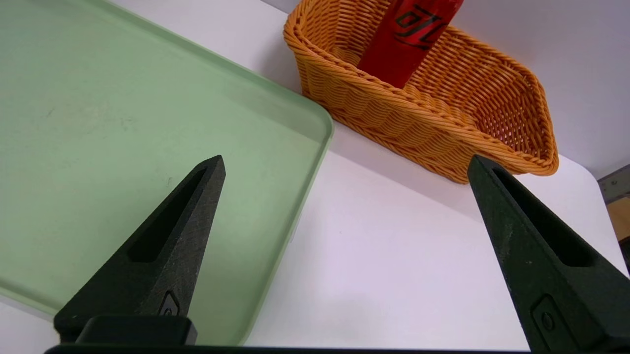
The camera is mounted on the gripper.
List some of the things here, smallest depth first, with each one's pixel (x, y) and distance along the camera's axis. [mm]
green tray: [105, 109]; 277 mm
red can: [408, 29]; 285 mm
brown wicker basket: [467, 98]; 432 mm

